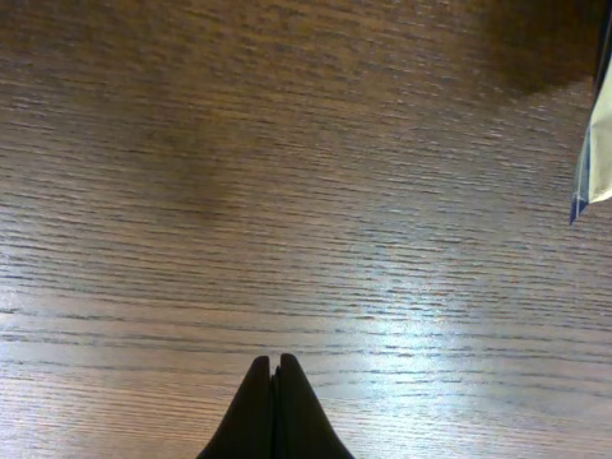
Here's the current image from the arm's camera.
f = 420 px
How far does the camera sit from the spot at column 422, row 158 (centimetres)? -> 10.7 cm.
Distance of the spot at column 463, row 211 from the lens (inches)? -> 4.5 in.
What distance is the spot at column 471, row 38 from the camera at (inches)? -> 3.7 in.
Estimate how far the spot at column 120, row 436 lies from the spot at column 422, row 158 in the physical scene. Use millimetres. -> 142 mm.
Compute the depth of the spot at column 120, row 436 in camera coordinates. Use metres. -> 0.147 m.
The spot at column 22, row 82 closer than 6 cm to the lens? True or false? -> False.
